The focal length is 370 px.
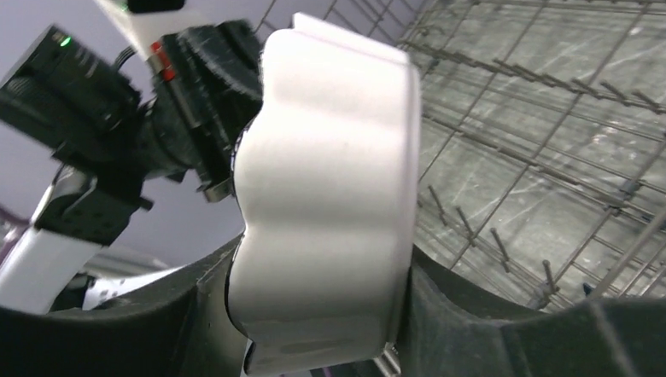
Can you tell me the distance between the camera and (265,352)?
0.349ft

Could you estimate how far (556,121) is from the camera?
16.26 inches

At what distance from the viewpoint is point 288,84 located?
97 mm

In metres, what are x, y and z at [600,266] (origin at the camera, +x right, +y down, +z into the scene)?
(0.244, 0.071, 0.331)

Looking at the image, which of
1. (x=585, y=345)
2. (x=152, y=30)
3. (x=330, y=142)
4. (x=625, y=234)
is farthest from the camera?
(x=625, y=234)

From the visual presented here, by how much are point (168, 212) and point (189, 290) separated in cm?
67.4

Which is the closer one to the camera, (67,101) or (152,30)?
(152,30)

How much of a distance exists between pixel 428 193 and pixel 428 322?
42.9cm

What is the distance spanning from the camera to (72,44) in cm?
22.2

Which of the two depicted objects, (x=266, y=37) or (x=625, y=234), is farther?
(x=266, y=37)

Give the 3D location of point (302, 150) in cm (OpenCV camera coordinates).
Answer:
(-0.7, -0.9, 9.2)

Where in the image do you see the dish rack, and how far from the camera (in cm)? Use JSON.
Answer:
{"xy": [549, 115], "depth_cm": 42.1}

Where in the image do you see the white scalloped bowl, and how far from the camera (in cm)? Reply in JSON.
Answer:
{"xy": [326, 183], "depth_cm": 9.3}

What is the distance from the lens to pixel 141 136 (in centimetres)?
25.5

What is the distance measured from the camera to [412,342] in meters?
0.097

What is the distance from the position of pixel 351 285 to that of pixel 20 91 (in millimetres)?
234

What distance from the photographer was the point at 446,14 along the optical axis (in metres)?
0.612

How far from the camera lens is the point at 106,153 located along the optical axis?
0.849ft
